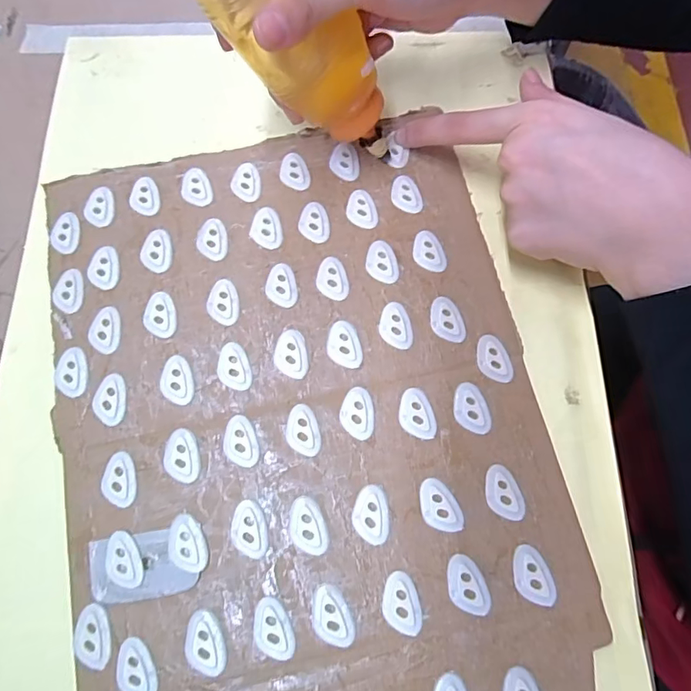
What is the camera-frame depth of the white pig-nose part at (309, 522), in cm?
23.7
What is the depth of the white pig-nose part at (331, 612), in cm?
22.5
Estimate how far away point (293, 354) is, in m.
0.260
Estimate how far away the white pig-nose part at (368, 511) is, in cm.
23.8
